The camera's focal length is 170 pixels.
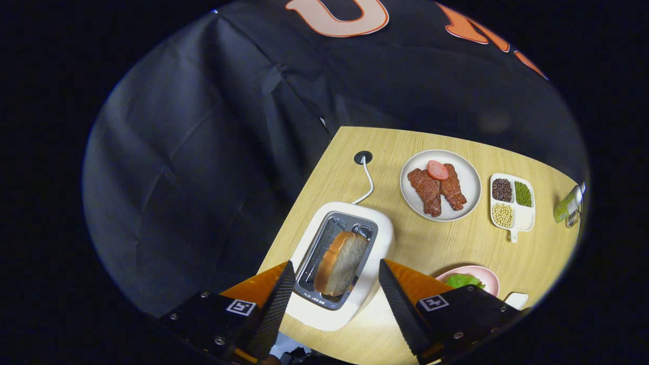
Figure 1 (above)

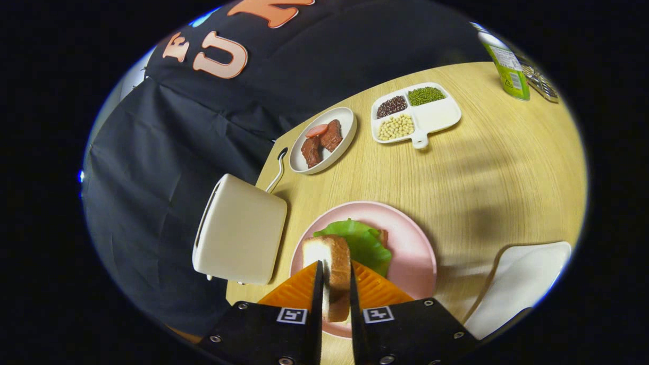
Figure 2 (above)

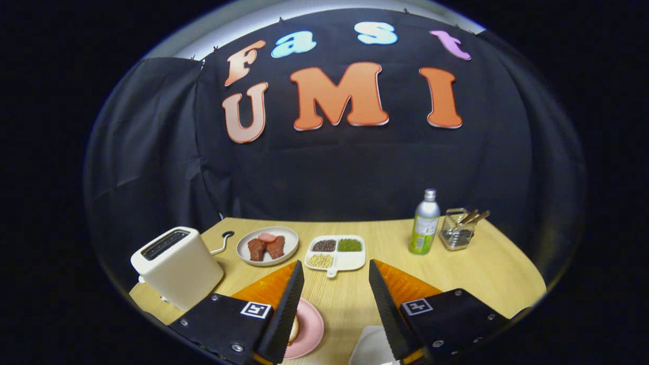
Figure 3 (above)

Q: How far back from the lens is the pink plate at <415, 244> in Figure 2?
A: 15.0 cm, roughly.
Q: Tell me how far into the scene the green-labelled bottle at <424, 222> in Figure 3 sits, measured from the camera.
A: The camera is 34.0 cm from the green-labelled bottle at <424, 222> in Figure 3.
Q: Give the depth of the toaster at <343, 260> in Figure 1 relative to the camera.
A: It's about 17.1 cm away.
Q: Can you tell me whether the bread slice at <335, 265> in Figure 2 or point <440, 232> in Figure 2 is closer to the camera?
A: The bread slice at <335, 265> in Figure 2 is in front.
